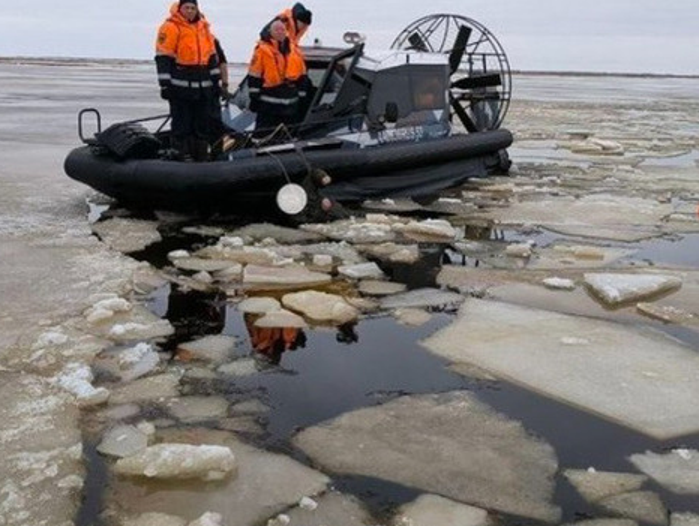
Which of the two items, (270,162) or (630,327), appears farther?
(270,162)

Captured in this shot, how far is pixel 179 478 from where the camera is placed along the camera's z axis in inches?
114

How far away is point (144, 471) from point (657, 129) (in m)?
18.6

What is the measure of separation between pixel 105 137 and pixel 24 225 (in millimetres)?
1202

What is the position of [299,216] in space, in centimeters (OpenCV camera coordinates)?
(-45, -42, 721)

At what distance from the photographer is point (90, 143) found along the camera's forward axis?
7.70 m

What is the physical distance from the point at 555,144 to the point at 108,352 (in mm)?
12349

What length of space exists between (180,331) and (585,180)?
7.40 m

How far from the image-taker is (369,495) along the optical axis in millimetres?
2870

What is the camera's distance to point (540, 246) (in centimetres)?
672

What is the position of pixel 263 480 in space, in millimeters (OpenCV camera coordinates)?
(-310, 774, 2918)

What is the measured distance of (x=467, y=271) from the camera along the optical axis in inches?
230

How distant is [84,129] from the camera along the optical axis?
1559cm

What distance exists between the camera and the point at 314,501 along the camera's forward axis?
2806 mm

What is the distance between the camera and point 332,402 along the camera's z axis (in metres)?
3.56

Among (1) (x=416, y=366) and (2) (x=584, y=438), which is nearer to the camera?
(2) (x=584, y=438)

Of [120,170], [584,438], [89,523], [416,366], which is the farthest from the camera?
[120,170]

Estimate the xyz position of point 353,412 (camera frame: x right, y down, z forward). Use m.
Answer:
(0.01, 0.63, 3.47)

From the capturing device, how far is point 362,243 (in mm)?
6634

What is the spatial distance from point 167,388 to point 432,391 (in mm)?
1198

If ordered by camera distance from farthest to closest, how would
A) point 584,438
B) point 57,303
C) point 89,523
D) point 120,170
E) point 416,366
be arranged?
1. point 120,170
2. point 57,303
3. point 416,366
4. point 584,438
5. point 89,523

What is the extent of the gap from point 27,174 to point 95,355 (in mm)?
6517

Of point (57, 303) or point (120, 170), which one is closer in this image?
point (57, 303)
